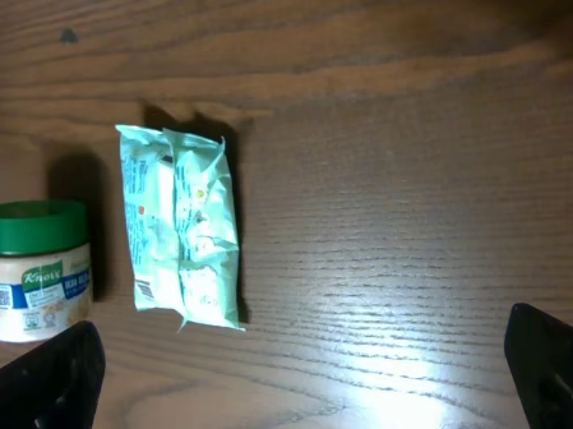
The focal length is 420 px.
### lateral offset of the green glove pack at column 179, row 206 from the gripper fingers?
69 mm to the left

### Could you estimate how far the green glove pack at column 179, row 206 is from the camera?
245 mm

